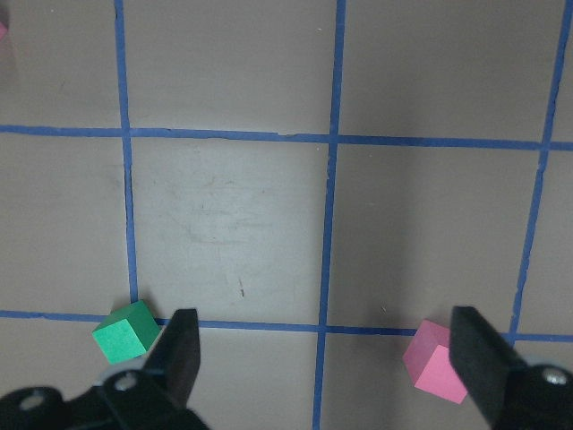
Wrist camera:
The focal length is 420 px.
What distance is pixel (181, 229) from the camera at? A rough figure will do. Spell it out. fifty-one centimetres
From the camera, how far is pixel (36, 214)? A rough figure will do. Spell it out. fifty-one centimetres
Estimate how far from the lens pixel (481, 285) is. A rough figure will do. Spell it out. fifty-one centimetres
